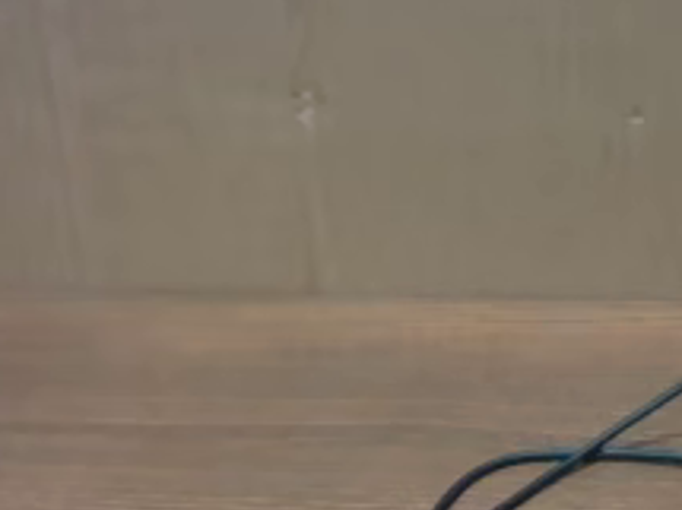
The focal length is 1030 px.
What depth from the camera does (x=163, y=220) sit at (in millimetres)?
677

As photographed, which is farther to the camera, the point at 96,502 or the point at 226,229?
the point at 226,229

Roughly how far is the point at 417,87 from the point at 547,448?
0.239 m

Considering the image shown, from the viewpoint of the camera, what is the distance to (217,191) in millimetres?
661

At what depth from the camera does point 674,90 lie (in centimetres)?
56.9

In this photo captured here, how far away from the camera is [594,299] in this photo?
24.55 inches

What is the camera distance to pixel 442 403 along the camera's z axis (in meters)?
0.517

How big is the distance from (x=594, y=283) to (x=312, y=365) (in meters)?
0.180

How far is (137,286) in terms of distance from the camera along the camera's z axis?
698 millimetres

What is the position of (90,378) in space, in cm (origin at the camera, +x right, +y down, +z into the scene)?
(-12.7, 6.7, 58.4)

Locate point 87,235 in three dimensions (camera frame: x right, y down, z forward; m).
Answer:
(-0.150, -0.010, 0.694)

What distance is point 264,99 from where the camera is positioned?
2.080 feet

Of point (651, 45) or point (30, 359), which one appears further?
point (30, 359)

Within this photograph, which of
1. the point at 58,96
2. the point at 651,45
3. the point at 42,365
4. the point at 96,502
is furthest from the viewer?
the point at 58,96

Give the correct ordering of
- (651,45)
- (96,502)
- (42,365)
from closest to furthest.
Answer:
(96,502) < (651,45) < (42,365)

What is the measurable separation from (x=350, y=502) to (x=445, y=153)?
0.803 ft

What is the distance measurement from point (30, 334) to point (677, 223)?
382 mm

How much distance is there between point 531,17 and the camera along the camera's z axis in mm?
578

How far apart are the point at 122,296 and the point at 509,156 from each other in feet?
0.854

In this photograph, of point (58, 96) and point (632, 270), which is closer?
point (632, 270)

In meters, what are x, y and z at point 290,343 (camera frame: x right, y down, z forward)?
(-0.026, 0.051, 0.604)

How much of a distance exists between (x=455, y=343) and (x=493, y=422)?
95mm

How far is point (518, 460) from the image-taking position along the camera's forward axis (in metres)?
0.459
